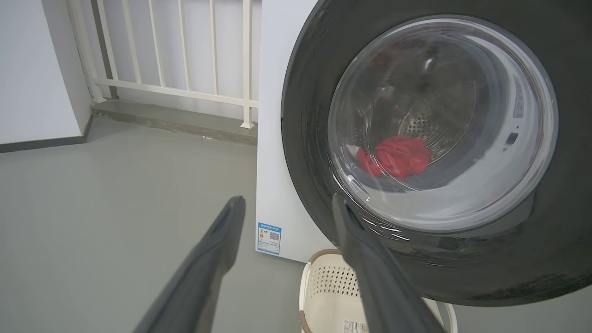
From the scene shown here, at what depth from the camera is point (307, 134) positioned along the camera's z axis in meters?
0.434

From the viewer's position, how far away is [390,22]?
1.101 ft

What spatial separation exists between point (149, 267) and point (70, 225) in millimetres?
336

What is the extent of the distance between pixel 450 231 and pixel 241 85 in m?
1.154

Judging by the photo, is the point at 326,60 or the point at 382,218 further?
the point at 382,218

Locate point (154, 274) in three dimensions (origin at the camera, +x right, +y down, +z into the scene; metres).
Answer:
(-0.352, 0.283, 0.562)

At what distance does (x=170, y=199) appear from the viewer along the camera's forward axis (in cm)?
82.7

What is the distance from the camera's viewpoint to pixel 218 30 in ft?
3.750

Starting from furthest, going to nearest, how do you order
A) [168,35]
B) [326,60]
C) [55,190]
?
1. [168,35]
2. [55,190]
3. [326,60]

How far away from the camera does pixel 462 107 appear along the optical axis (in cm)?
40.9

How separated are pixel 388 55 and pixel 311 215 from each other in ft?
1.145

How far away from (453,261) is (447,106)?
0.303 metres

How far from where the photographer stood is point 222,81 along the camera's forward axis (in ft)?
4.166

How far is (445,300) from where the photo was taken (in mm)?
430

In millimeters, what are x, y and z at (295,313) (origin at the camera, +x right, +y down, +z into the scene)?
(2, 347, 515)

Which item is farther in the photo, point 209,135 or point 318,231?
point 209,135

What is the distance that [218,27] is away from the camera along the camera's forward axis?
1.136 meters

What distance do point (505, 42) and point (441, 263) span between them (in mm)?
399

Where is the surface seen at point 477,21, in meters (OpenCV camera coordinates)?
(0.255, -0.197, 0.305)

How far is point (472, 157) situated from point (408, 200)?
0.147 meters

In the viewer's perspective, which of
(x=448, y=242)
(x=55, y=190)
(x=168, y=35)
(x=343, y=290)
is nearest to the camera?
(x=448, y=242)

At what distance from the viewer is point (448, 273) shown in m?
0.437
